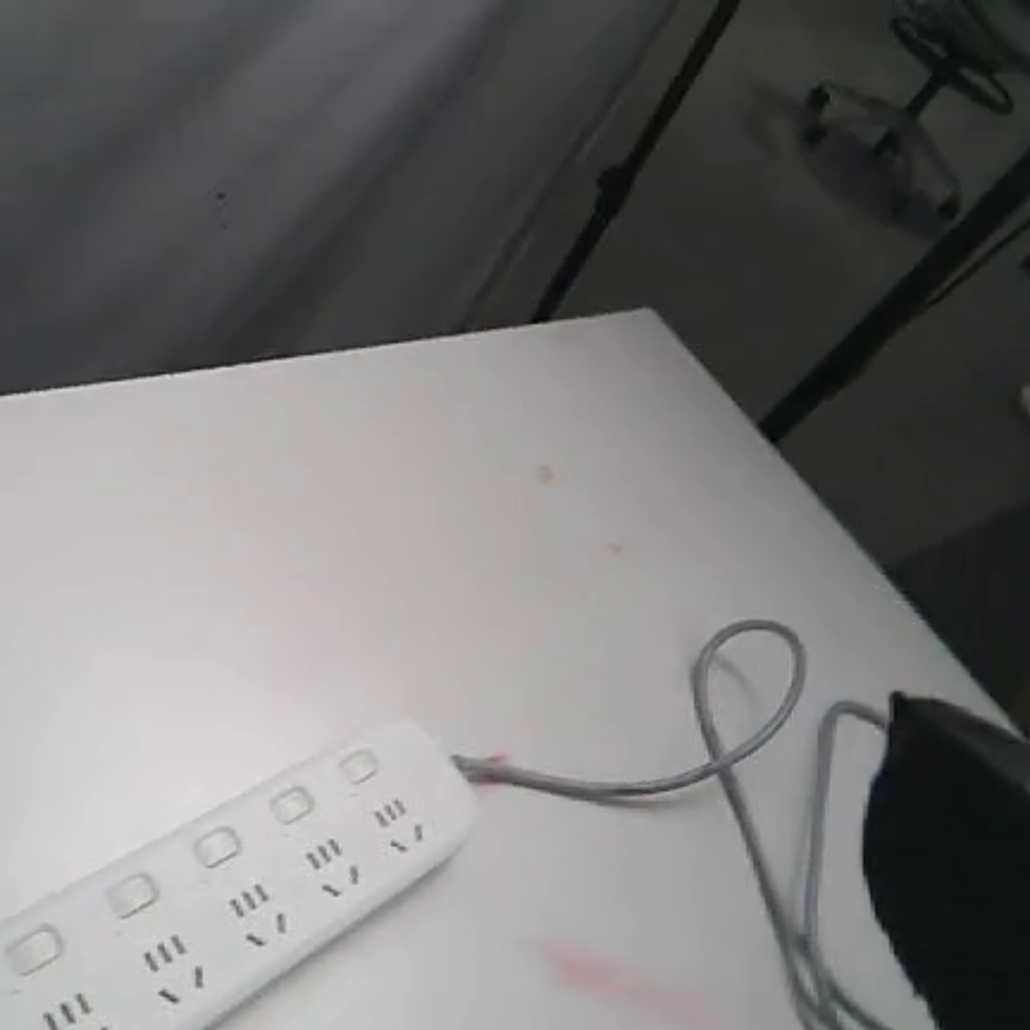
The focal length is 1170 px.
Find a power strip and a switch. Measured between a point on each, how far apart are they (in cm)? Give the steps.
Power strip: pixel (67, 1000), depth ≈ 41.8 cm
Switch: pixel (41, 947), depth ≈ 42.6 cm
Offset across the image ≈ 1.9 cm
Depth offset = 42.6 - 41.8 = 0.8 cm
Distance = sqrt(offset across the image^2 + depth offset^2) = sqrt(1.9^2 + 0.8^2) = 2.1 cm
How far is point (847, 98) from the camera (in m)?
4.27
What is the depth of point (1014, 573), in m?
2.69
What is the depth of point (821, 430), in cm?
272.3
